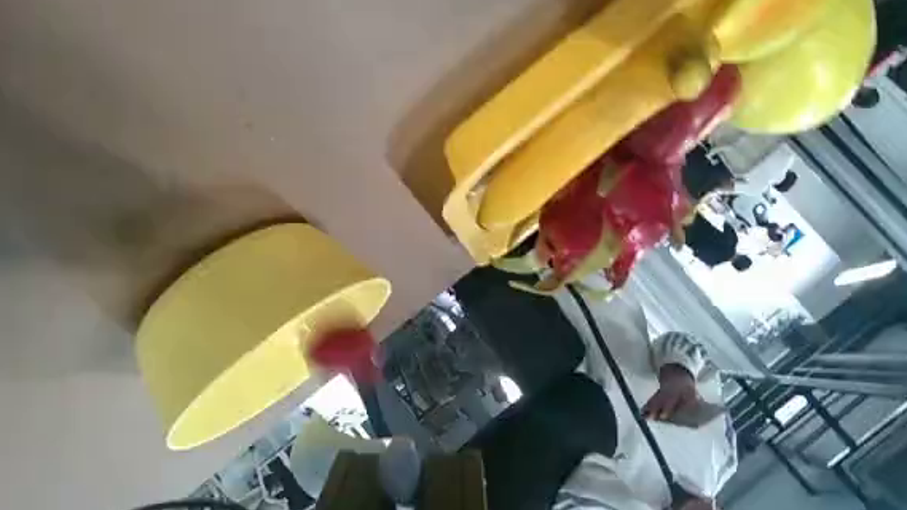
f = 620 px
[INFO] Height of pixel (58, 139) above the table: 0.0 cm.
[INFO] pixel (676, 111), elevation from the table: 5.6 cm.
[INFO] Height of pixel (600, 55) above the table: 2.5 cm.
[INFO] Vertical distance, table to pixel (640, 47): 3.2 cm.
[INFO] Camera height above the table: 11.0 cm.
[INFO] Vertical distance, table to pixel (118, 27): 0.0 cm.
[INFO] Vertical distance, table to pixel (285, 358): 3.4 cm.
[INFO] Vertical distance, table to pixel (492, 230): 3.3 cm.
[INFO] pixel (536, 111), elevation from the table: 2.6 cm.
